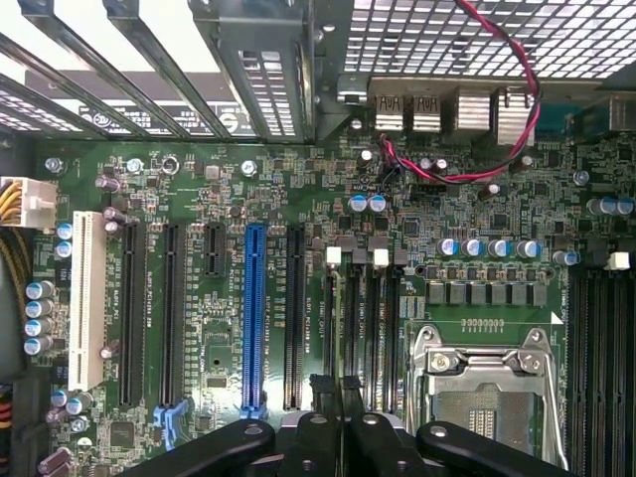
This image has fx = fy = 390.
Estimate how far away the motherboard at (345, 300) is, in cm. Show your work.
True span ≈ 27.0 cm
Edges: (32, 309), (567, 294)
Span in pixels = √((567 - 32)² + (309 - 294)²) = 535 px
Distance = focal length · true span / span in pixels = 390 · 27.0 / 535 = 19.7 cm
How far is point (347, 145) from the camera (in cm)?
20.1
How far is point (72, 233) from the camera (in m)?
0.192
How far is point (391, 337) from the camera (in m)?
0.197
